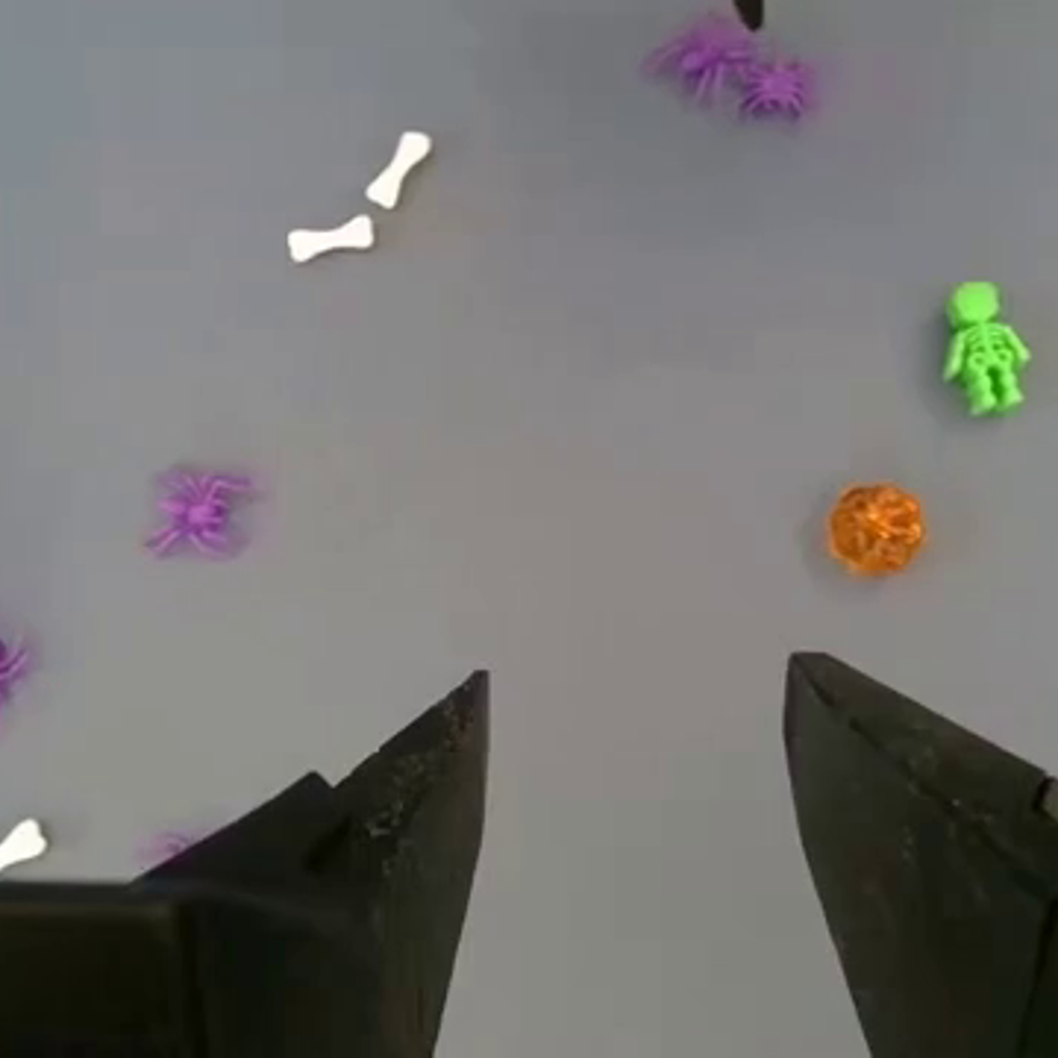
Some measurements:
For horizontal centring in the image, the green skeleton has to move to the left.
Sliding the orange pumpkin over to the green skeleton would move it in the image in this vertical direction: up.
